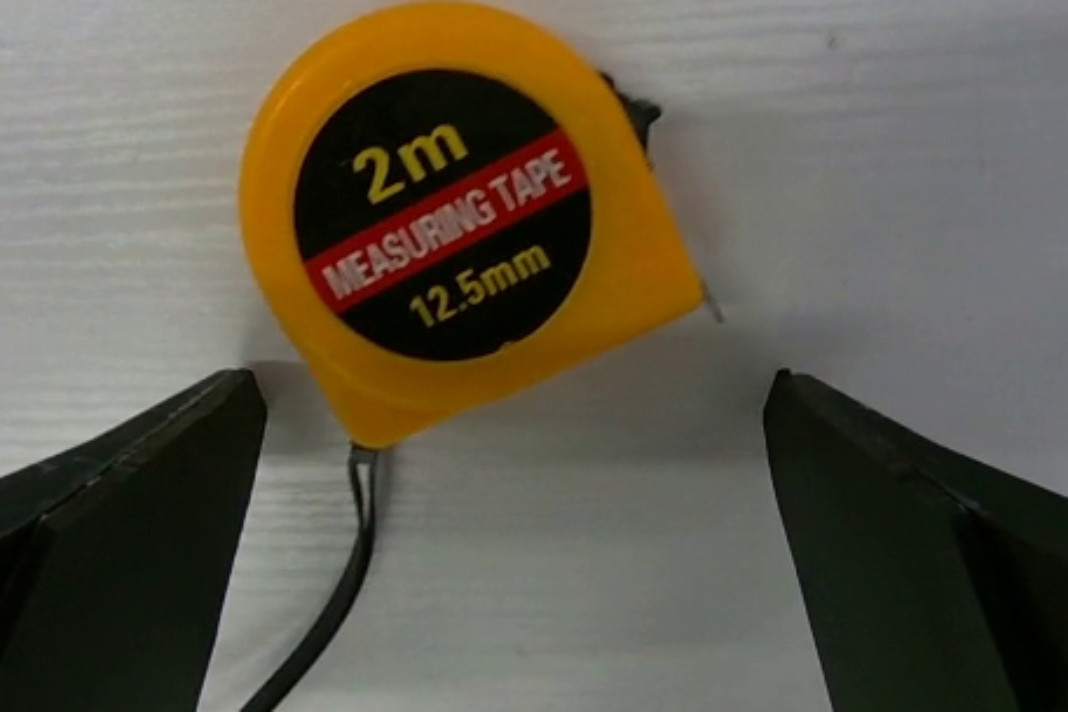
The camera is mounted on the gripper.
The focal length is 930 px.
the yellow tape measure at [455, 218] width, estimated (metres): 0.05
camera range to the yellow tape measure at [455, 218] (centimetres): 12
